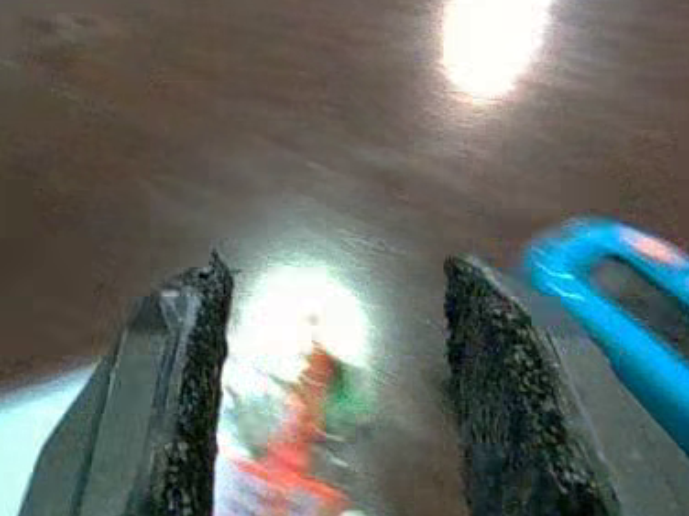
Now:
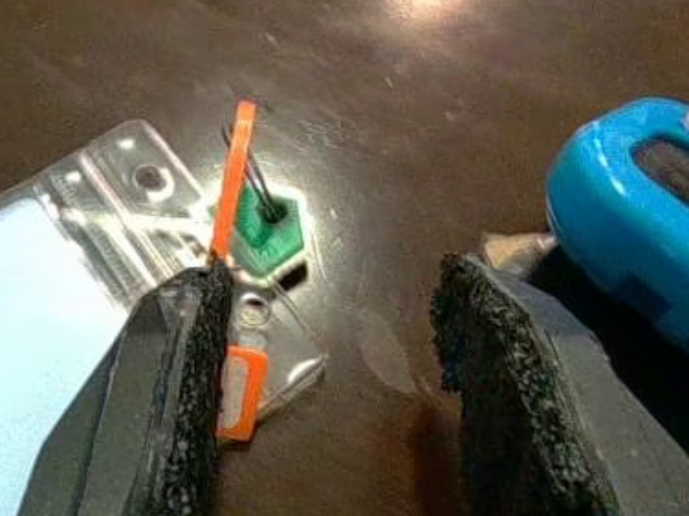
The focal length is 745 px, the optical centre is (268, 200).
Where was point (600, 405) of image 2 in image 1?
on the gripper
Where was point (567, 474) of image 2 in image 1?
on the gripper
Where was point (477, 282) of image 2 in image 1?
on the gripper
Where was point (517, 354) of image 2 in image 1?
on the gripper
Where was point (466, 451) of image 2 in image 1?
on the gripper
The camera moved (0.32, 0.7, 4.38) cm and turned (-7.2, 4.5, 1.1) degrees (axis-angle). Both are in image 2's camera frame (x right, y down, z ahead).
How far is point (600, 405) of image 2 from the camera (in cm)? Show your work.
Match in image 1: it moves with the camera, so can't triangulate
Estimated depth ≈ 7.4 cm
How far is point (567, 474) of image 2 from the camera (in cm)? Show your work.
Match in image 1: it moves with the camera, so can't triangulate
Estimated depth ≈ 7.0 cm
